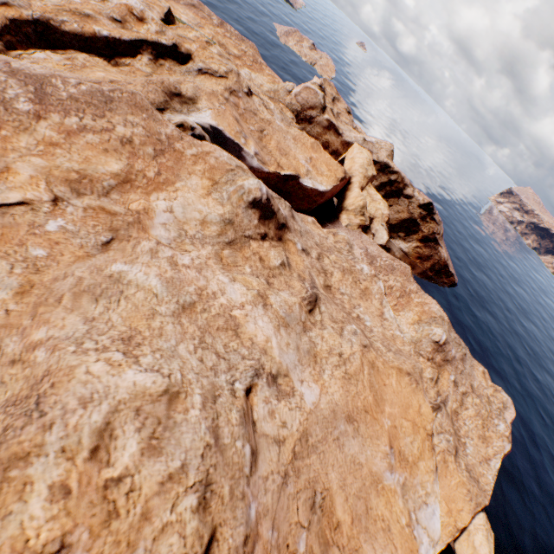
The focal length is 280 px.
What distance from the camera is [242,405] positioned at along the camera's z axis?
40.5ft

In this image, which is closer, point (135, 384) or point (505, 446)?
point (135, 384)

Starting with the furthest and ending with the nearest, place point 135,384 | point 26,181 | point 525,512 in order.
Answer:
1. point 525,512
2. point 26,181
3. point 135,384

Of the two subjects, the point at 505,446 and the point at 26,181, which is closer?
the point at 26,181

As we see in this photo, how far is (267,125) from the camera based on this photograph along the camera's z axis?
36.8 metres

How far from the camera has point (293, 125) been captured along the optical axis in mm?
45312

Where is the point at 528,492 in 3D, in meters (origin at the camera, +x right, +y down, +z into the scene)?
(35.63, 30.60, 39.25)

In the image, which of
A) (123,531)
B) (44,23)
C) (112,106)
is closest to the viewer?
(123,531)

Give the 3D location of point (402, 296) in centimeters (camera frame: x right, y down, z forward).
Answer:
(1591, 246, 3500)

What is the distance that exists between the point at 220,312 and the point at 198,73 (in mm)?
29953

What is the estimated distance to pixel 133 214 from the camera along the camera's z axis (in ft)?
54.1

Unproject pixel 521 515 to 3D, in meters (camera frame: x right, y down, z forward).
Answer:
(31.78, 30.99, 36.00)

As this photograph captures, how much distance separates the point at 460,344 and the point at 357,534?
95.2 feet

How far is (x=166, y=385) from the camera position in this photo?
34.7 feet

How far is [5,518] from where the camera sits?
7.18m

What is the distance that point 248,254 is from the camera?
790 inches

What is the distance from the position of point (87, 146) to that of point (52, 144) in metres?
1.70

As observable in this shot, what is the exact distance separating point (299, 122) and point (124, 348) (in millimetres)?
51504

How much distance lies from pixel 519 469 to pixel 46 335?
6020 centimetres

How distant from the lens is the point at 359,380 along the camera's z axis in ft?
55.7

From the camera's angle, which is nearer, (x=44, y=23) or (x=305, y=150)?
(x=44, y=23)

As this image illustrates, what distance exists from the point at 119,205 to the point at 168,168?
4.90 metres

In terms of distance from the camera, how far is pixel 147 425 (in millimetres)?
9555
